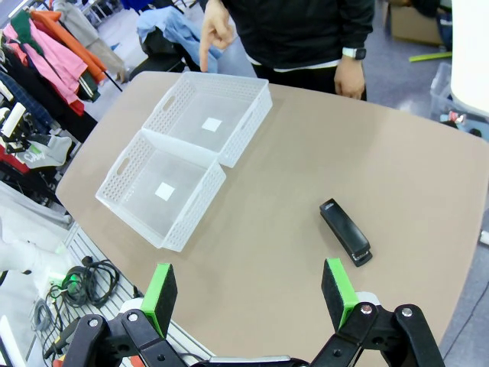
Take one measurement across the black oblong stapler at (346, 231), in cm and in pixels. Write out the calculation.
Physical size ~ 3.6 cm
Opposite edges: (337, 238), (356, 225)
Size in the image = sqrt((356 - 337)**2 + (238 - 225)**2) = 23 px
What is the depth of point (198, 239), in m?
0.56
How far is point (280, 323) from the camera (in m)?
0.43
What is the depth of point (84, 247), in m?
0.88
